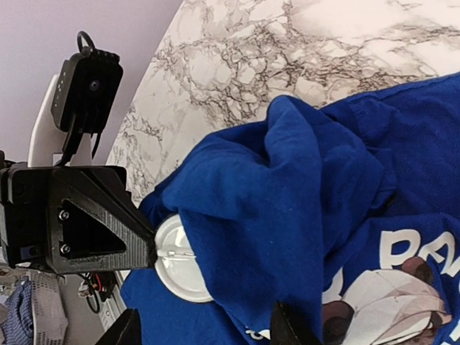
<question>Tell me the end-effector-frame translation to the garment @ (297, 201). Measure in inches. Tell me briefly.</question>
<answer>It's 1.3 in right, 1.6 in up and 0.8 in forward.</answer>
